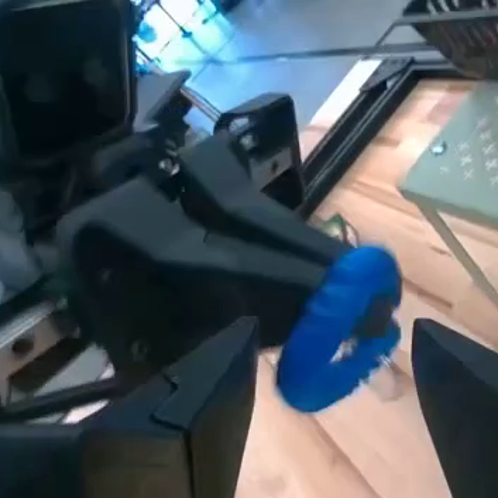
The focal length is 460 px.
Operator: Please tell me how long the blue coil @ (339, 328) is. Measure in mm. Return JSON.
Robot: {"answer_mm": 46}
